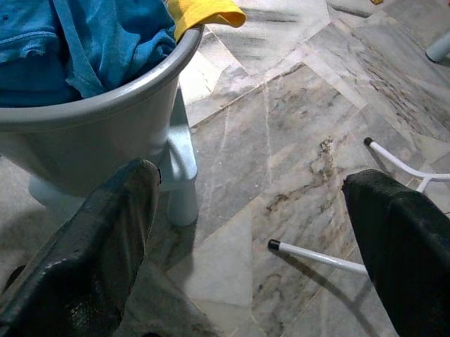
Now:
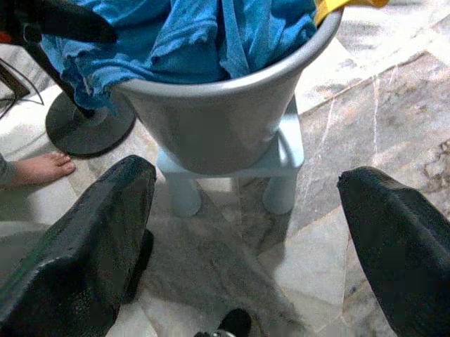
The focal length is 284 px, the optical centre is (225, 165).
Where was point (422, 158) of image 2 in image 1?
[308, 157]
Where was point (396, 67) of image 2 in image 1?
[280, 76]
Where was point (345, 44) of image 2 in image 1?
[236, 55]
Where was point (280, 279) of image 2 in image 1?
[190, 291]
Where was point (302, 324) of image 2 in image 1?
[216, 332]
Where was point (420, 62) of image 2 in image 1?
[299, 72]
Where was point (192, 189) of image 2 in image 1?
hidden
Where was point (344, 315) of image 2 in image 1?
[254, 314]
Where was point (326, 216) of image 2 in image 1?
[230, 221]
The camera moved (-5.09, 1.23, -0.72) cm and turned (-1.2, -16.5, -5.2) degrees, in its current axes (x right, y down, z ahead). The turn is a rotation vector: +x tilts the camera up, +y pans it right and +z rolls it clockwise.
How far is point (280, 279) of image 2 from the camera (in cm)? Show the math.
In image 1: (190, 291)
Lens distortion: small
Without the rotation = (190, 291) rotated by (1.2, 16.5, 5.2) degrees = (261, 284)
Shift in x = 261 − 280 = -19 px
Pixels from centre = 261 − 225 = 36 px
Depth = (focal length × move right − pixels from centre × move ahead) ÷ shift = (284 × (-5.09) − 36 × (-0.72)) ÷ (-19) = (-1445.56 − (-25.92)) ÷ (-19) = -1419.64 ÷ (-19) = 74.7 cm
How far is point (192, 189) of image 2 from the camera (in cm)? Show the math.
In image 1: hidden, so can't triangulate
Depth ≈ 72.4 cm
